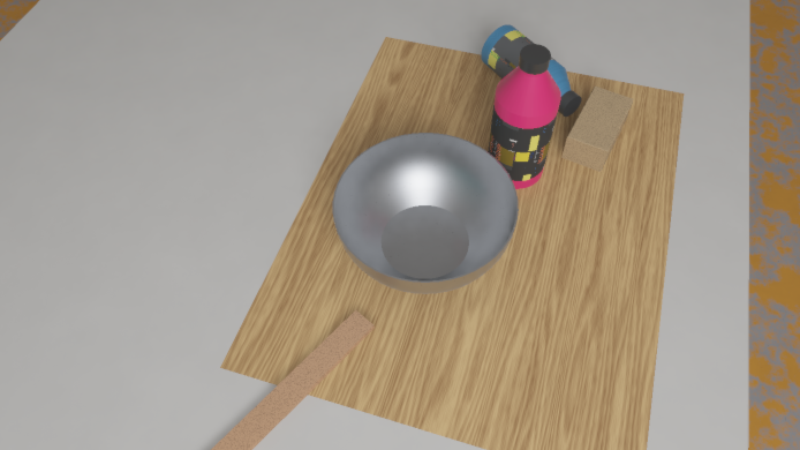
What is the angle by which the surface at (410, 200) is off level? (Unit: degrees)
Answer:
35
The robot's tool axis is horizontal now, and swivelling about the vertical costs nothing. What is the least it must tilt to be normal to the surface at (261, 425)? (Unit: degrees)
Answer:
89
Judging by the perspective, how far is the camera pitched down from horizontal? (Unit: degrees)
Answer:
55
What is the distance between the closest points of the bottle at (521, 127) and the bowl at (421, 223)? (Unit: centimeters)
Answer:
3
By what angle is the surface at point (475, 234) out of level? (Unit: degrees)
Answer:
36
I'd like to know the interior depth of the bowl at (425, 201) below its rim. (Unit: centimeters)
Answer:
7
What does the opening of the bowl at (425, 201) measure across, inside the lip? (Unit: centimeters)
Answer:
18
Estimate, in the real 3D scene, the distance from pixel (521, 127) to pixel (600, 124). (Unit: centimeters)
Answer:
14
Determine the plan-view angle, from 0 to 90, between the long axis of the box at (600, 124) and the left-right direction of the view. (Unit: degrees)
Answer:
61
